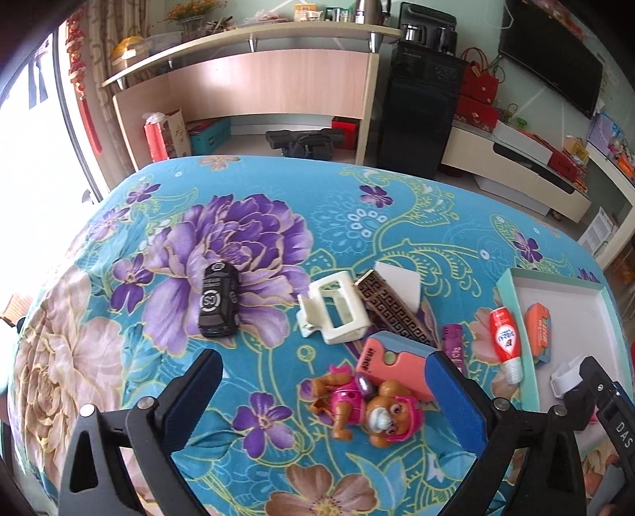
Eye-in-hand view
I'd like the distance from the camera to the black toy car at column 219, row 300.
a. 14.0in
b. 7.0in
b.
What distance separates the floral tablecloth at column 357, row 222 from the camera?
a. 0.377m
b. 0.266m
b.
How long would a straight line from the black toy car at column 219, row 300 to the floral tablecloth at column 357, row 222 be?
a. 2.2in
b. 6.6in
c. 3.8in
b.
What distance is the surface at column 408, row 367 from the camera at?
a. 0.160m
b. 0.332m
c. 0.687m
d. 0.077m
a.
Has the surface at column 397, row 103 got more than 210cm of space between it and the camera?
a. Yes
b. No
b.
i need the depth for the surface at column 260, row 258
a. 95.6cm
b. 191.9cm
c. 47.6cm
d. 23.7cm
d.
